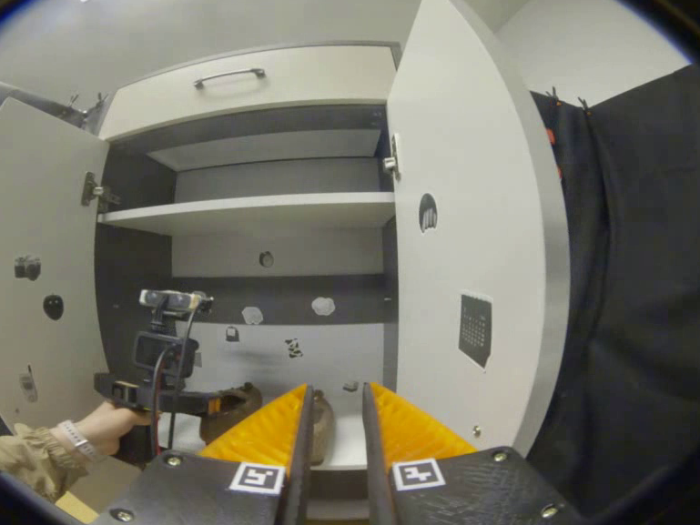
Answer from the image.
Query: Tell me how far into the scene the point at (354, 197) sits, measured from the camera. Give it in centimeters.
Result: 36.4
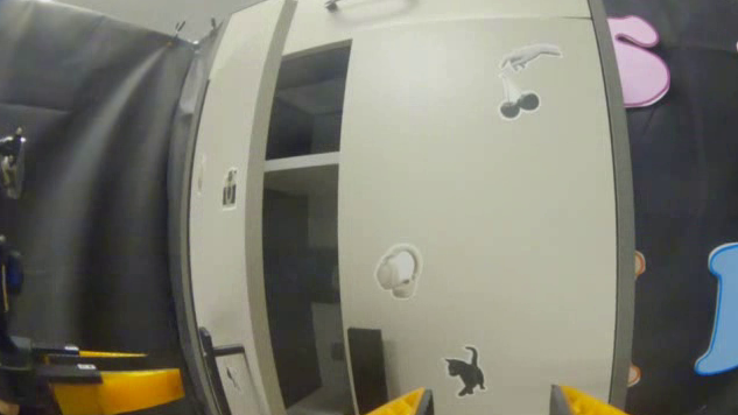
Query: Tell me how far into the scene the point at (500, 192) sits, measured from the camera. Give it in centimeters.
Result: 31.4
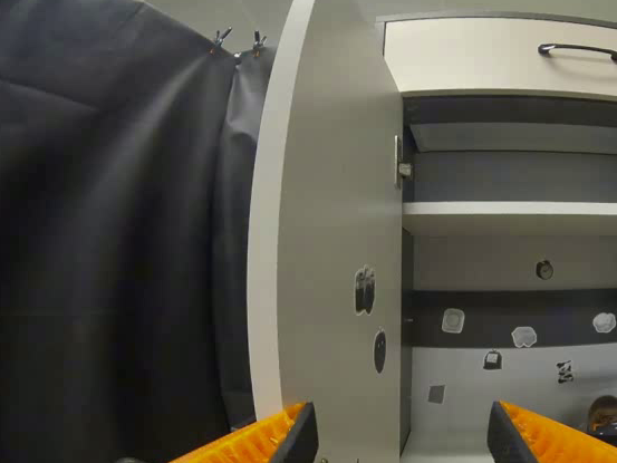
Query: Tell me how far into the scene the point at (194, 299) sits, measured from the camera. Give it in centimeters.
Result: 71.4
